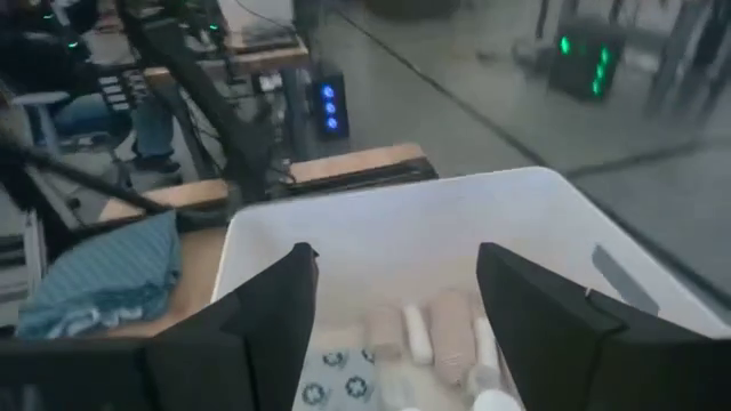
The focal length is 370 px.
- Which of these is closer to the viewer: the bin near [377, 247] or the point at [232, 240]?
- The point at [232, 240].
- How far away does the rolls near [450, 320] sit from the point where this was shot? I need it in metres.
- 0.465 m.
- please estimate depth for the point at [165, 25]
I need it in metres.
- 0.613 m.
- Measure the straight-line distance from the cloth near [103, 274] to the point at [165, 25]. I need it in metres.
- 0.414 m.
